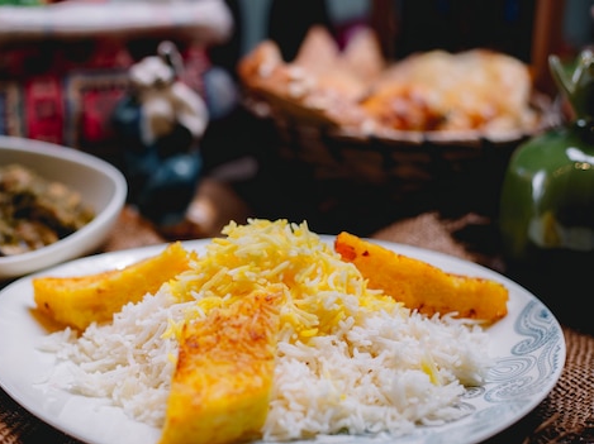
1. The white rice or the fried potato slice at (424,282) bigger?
white rice
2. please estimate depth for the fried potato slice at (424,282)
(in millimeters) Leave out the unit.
605
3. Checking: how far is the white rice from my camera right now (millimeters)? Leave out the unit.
552
